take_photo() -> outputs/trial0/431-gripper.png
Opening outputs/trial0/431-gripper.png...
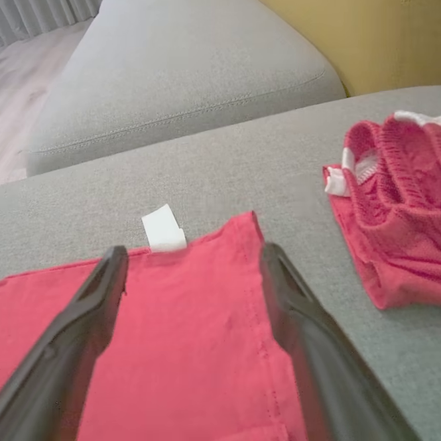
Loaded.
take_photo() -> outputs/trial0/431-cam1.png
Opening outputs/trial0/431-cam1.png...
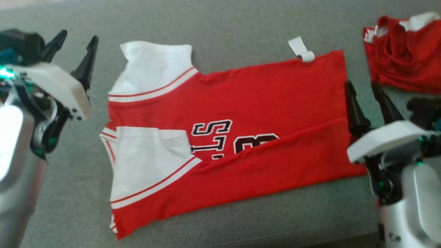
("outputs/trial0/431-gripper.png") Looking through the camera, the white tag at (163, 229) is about 0.254 m away.
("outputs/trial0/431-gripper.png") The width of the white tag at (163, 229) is 0.026 m.
